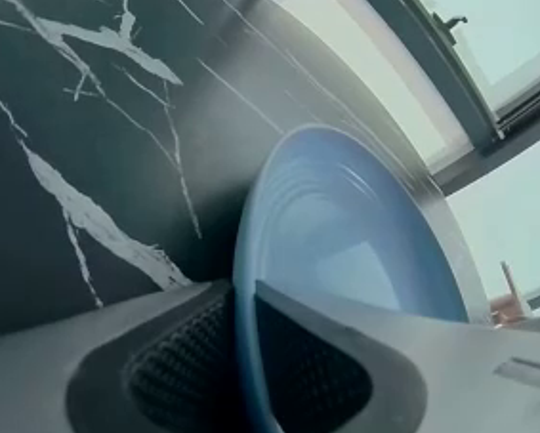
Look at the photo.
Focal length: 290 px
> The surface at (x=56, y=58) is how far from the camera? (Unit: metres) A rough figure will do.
0.10
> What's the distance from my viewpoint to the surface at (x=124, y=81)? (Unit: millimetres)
125
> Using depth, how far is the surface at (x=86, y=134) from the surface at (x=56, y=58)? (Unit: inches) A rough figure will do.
2
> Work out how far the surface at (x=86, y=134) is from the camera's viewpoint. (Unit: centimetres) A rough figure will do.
10
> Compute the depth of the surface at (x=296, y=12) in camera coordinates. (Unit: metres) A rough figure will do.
0.67
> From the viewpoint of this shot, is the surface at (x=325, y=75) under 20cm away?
nope
